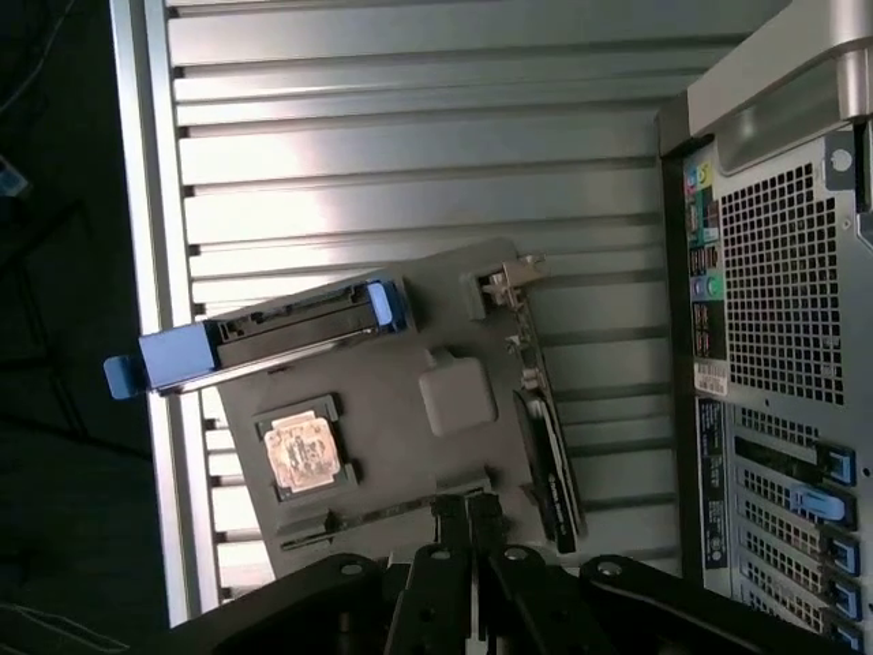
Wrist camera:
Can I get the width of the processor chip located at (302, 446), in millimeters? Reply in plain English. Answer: Width-wise, the processor chip located at (302, 446) comes in at 44 mm.
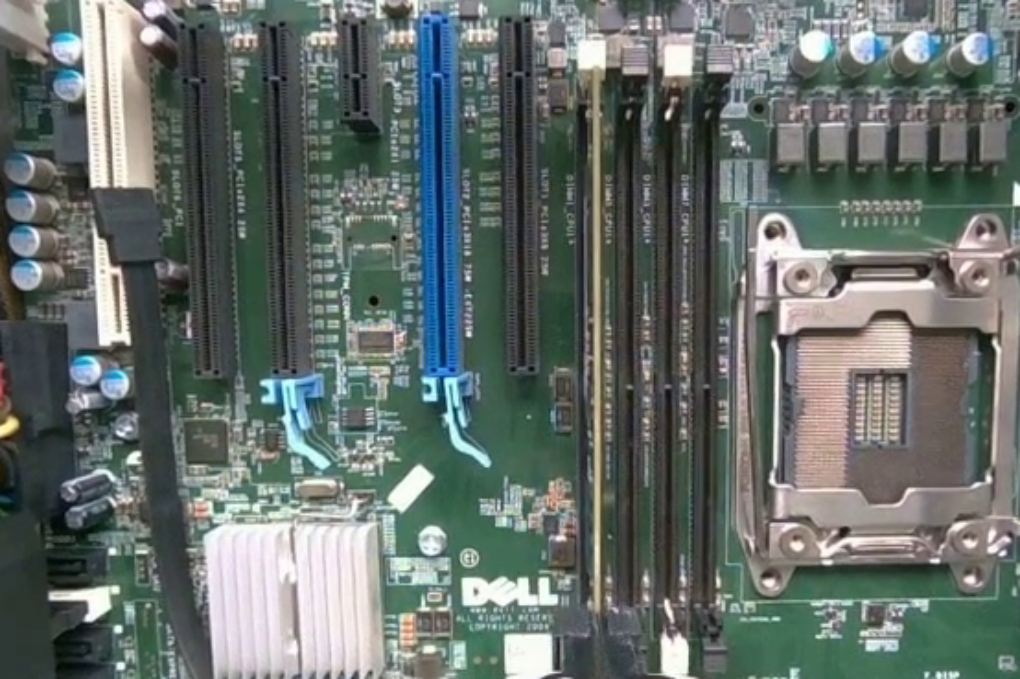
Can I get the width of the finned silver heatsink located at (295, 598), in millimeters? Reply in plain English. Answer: Width-wise, the finned silver heatsink located at (295, 598) comes in at 45 mm.
